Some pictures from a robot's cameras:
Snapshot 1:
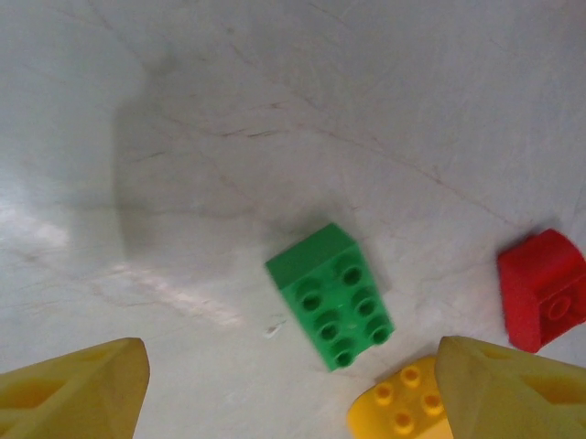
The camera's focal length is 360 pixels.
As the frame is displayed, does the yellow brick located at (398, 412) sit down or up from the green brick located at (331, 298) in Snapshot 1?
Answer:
Down.
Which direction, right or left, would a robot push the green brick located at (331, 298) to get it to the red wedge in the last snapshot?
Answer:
Right.
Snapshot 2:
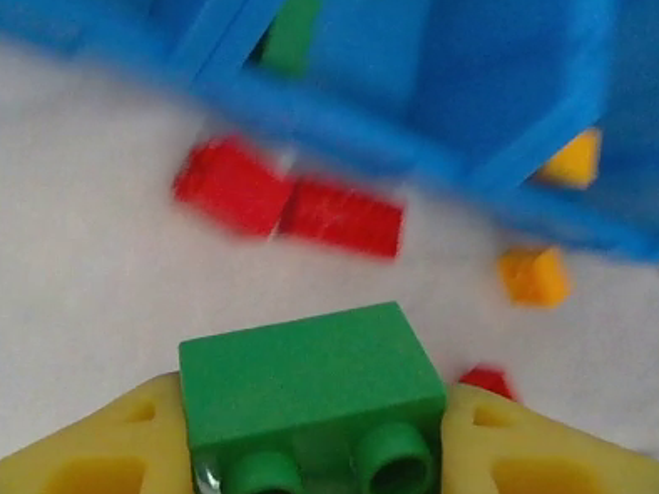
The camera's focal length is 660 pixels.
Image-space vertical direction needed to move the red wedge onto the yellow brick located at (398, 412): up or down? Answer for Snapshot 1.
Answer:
Down.
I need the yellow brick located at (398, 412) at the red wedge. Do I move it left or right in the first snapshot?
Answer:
Right.
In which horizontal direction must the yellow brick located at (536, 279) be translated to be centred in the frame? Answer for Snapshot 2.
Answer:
Left.
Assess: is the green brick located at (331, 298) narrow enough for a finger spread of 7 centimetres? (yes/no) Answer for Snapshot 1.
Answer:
Yes.
